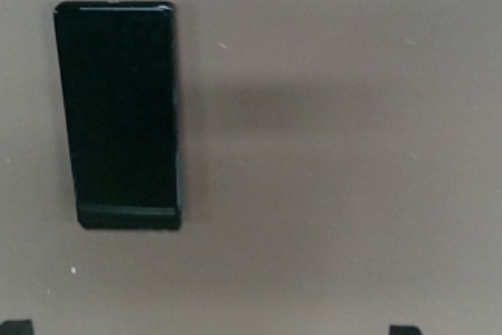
The span of the phone from edge to edge is 2.8 inches.
